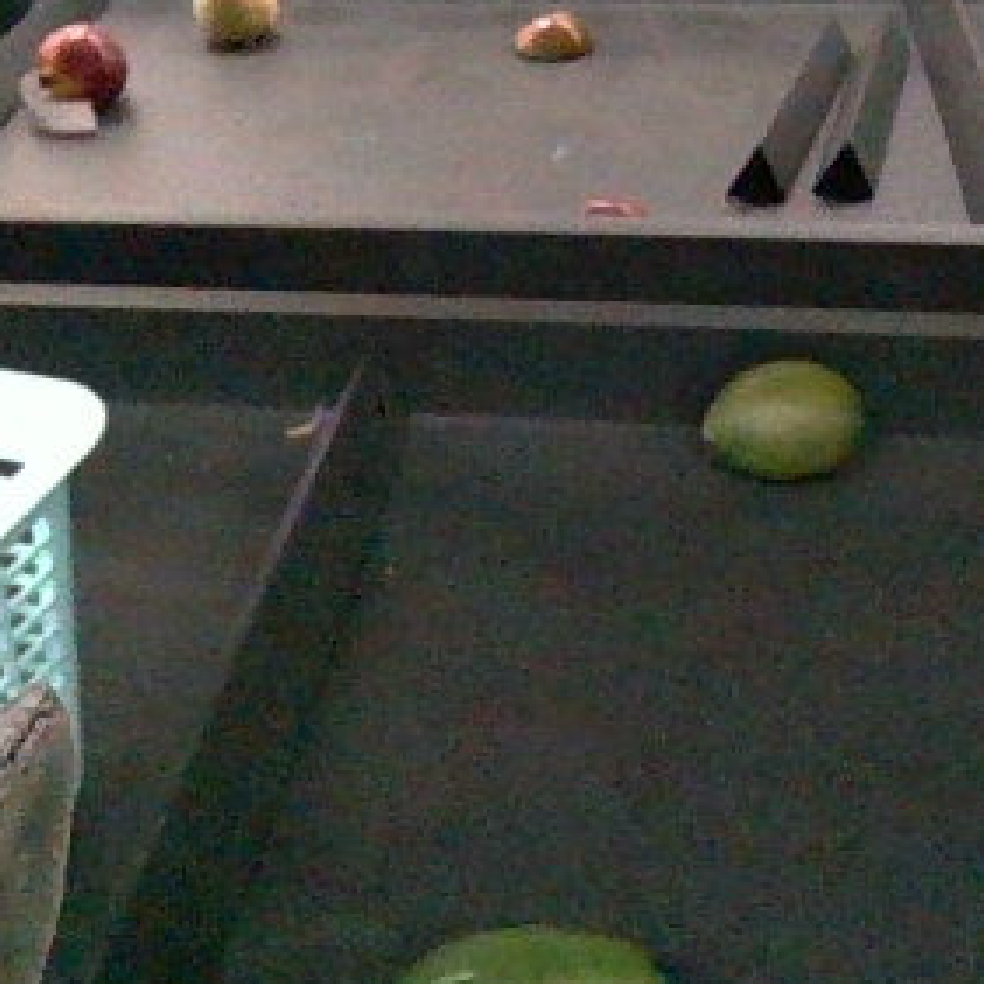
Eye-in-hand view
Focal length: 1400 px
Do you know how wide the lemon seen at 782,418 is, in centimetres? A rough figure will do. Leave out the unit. 9
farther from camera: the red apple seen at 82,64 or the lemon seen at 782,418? red apple
